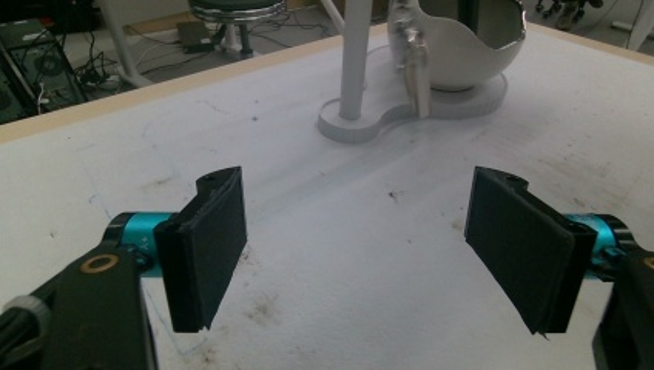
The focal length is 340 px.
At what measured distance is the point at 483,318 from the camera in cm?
18.5

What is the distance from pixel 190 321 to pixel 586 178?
326 mm

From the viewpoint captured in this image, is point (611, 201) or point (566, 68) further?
point (566, 68)

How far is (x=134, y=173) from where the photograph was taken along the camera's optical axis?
261 mm

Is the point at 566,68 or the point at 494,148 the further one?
the point at 566,68

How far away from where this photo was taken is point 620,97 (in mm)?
396

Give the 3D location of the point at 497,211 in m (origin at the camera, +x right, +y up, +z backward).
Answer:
(0.048, -0.008, -0.093)

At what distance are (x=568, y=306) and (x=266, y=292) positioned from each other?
5.98 inches

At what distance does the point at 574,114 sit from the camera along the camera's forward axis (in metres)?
0.36

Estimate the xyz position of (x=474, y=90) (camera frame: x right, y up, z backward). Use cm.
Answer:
(15.8, 10.2, -36.0)

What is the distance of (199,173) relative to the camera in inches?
10.36

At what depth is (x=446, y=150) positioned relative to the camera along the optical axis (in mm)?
299

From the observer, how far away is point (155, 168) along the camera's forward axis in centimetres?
26.5

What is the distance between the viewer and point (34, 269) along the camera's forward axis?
197 mm

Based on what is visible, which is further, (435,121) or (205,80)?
(205,80)

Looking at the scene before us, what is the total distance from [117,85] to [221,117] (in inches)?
63.11

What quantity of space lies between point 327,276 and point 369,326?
37 millimetres
